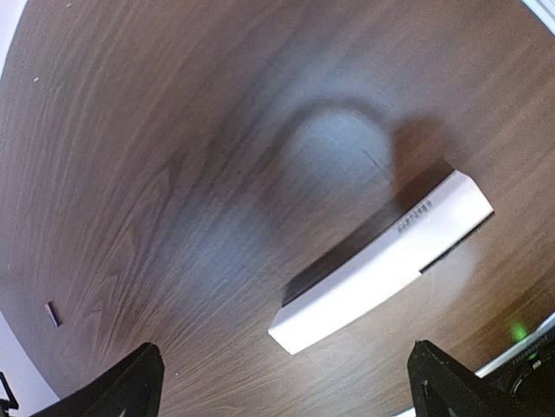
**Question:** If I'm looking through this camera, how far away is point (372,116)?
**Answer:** 15.8 centimetres

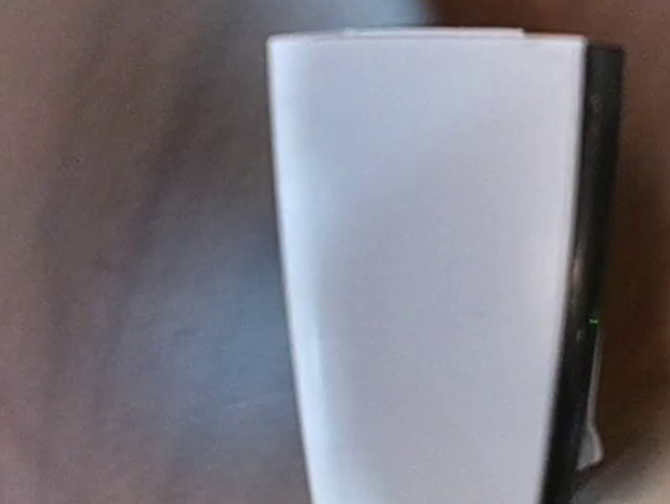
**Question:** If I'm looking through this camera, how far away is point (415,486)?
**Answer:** 5.1 centimetres

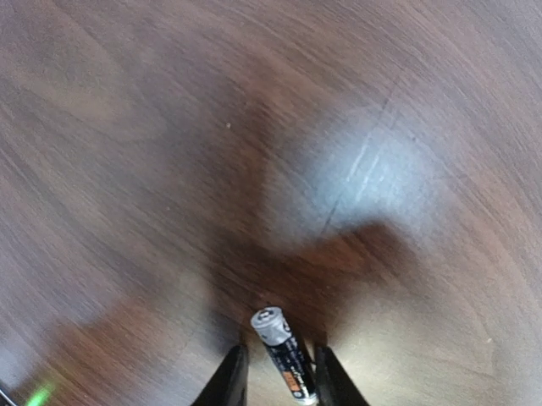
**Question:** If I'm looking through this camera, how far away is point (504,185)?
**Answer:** 7.7 centimetres

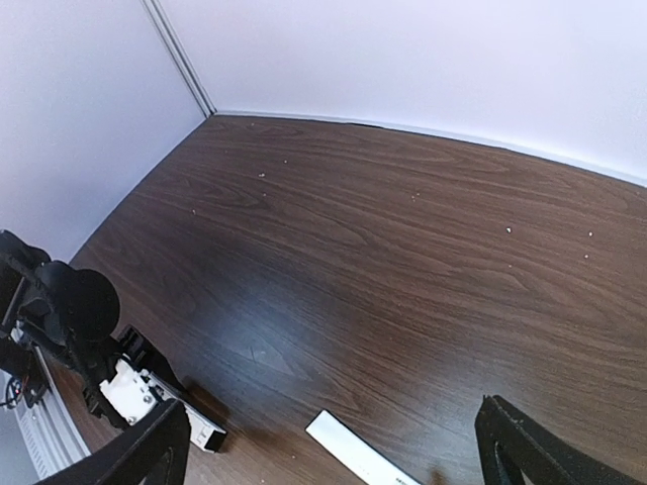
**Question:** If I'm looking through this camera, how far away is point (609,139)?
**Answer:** 37.7 centimetres

